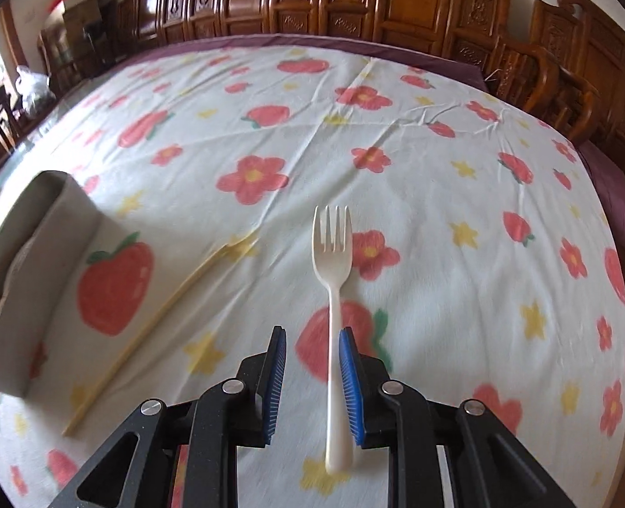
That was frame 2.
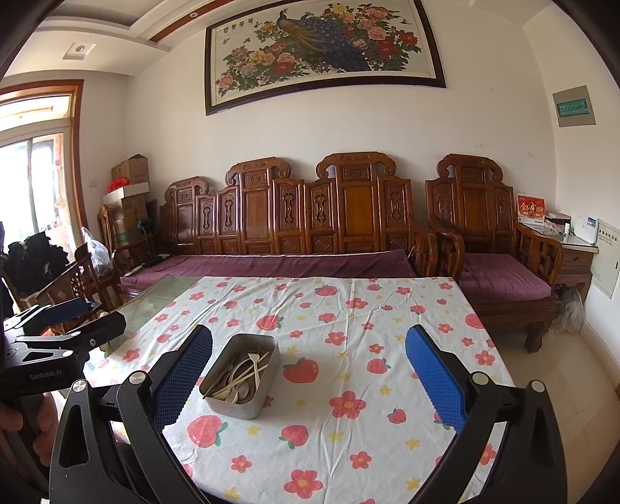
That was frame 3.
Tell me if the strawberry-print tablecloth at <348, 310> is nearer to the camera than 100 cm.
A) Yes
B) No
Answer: A)
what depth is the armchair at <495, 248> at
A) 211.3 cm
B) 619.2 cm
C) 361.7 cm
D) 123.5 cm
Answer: D)
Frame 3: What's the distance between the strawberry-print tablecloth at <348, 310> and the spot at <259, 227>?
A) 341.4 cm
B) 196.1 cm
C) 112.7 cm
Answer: C)
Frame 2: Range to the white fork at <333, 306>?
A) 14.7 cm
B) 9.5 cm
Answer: A)
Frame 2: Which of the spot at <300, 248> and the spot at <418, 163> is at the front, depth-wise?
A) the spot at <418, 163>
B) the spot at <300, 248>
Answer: B)
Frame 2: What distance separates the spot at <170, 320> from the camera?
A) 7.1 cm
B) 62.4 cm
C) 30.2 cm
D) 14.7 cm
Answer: D)
